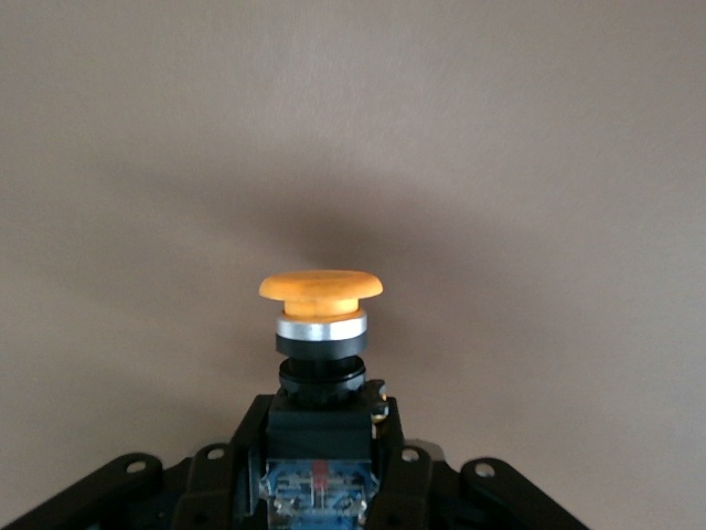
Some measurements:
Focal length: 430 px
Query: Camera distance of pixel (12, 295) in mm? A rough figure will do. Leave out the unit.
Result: 252
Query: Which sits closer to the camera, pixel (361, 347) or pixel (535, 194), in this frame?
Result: pixel (361, 347)
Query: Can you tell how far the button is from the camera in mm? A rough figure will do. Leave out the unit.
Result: 133
